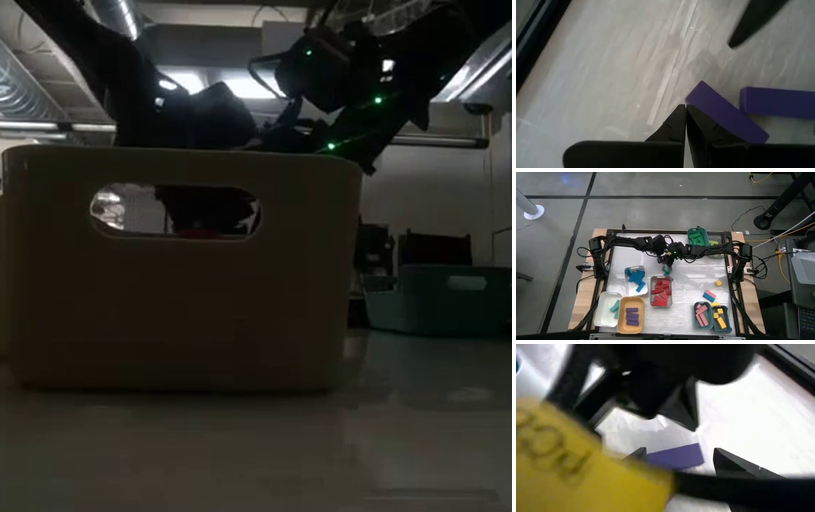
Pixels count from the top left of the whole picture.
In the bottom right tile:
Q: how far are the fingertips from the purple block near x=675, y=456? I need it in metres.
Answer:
0.083 meters
